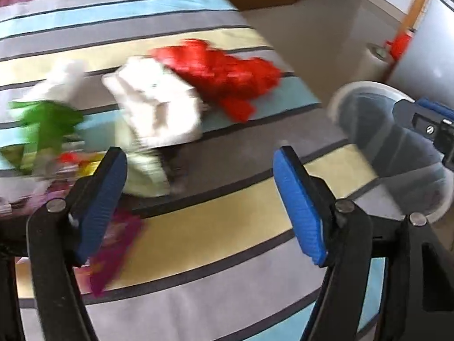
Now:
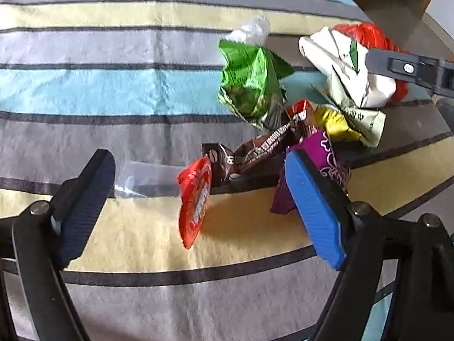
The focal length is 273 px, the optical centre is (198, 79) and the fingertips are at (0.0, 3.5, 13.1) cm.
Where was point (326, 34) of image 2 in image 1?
[133, 64]
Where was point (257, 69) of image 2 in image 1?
[32, 126]
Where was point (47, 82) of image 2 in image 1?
out of view
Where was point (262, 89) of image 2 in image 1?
[34, 144]
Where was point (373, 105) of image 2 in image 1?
[171, 143]
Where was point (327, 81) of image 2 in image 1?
[115, 122]
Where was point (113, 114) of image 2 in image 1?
out of view
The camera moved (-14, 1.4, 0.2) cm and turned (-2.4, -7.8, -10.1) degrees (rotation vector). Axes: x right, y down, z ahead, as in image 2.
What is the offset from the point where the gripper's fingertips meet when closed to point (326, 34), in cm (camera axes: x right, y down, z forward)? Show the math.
Match in image 1: (133, 64)
Lens distortion: too large to triangulate
Depth by eye: about 23.3 cm
Right of the camera: about 11.9 cm
Down from the camera: about -4.3 cm
Offset = (right, down, depth) - fingertips = (11.9, -4.3, 23.3) - (0.0, 3.5, 13.1) = (11.9, -7.8, 10.2) cm
Would the fingertips close on that exact spot? no
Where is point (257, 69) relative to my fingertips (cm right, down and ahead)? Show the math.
Match in image 1: (32, 126)
Lens distortion: too large to triangulate
Depth by eye: about 18.6 cm
Right of the camera = (x - centre x) * depth / focal length = (257 - 198) * 18.6 / 273 = 4.0 cm
Down from the camera = (y - centre y) * depth / focal length = (69 - 79) * 18.6 / 273 = -0.7 cm
Offset = (right, down, depth) - fingertips = (4.0, -0.7, 18.6) - (0.0, 3.5, 13.1) = (4.0, -4.2, 5.5) cm
Would the fingertips close on that exact spot? no
